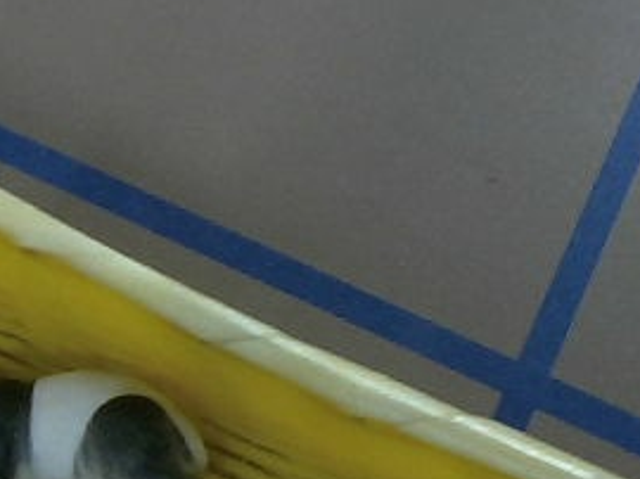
> the depth at point <380, 273> in millimetres? Answer in JSON.
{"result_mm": 323}
> Could you work out the distance between point <110, 43> and point <252, 371> in millimetres? Answer in JSON.
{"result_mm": 139}
> Does point <32, 392> or point <110, 43> sit farther from the camera? Answer in JSON.
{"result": "point <110, 43>"}
> If I'm looking through this camera, how far away is point <458, 110> in millimetres? Answer in JSON.
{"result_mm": 333}
> Work out how far point <77, 463> is from the camera's viewpoint. Use millimetres. Answer in JSON.
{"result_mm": 277}
